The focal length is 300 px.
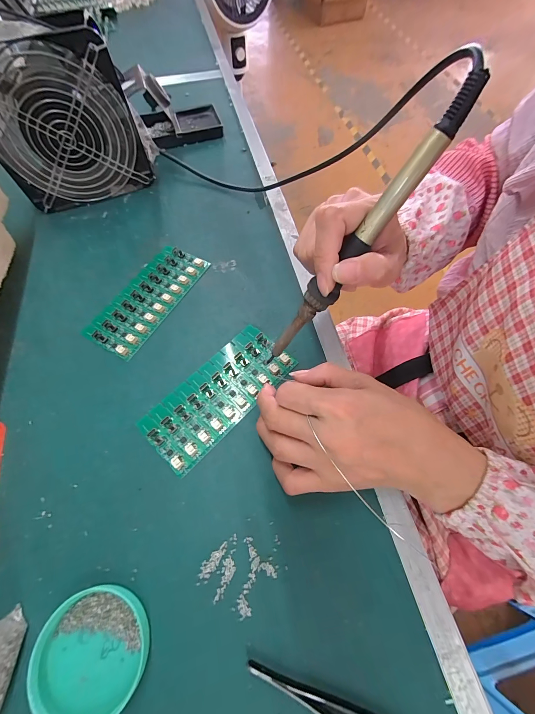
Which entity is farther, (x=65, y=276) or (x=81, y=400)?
(x=65, y=276)

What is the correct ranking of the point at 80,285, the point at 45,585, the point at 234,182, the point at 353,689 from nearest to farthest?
the point at 353,689 → the point at 45,585 → the point at 80,285 → the point at 234,182

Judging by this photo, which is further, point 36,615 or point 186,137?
point 186,137

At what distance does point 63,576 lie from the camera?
0.678 ft

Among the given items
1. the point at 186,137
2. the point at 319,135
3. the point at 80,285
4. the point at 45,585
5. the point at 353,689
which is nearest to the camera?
the point at 353,689

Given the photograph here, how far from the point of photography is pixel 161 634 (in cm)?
19.0

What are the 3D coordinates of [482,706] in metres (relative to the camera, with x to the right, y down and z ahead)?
(0.126, 0.204, 0.173)

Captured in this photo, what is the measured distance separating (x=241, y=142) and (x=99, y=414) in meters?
0.430

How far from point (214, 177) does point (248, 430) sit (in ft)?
1.113

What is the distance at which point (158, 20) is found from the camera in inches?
26.60

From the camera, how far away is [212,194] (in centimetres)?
39.5

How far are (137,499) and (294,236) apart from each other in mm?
307

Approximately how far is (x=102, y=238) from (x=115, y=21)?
0.677 meters

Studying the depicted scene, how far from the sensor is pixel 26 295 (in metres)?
0.319

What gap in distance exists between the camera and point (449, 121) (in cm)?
14.8

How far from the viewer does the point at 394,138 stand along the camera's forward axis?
175.4 centimetres

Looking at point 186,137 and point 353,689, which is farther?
point 186,137

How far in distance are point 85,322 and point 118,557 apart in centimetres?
21.5

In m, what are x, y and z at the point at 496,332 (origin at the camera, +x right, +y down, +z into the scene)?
(0.182, -0.019, 0.236)

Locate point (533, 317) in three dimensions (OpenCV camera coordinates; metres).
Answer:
(0.181, -0.027, 0.202)

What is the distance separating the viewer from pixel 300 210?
58.42 inches

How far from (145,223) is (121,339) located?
0.165 meters

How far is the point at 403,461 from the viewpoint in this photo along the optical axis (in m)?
0.192
